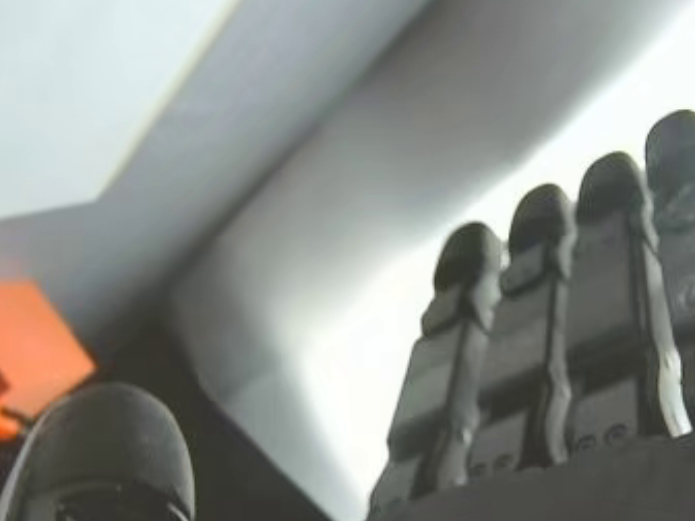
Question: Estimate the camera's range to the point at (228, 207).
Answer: about 49.9 centimetres

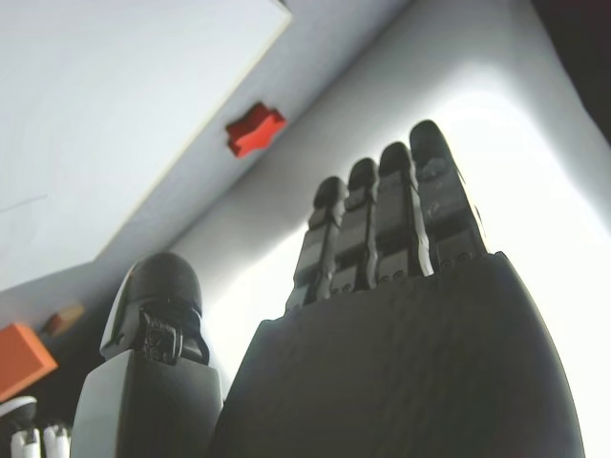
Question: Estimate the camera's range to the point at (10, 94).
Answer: about 12.0 centimetres

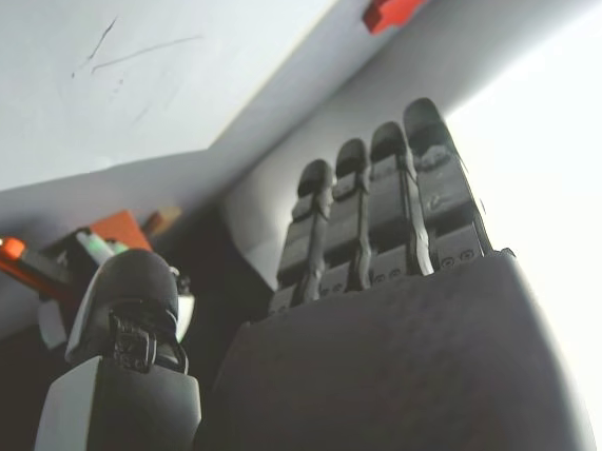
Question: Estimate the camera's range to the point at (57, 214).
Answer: about 30.3 centimetres

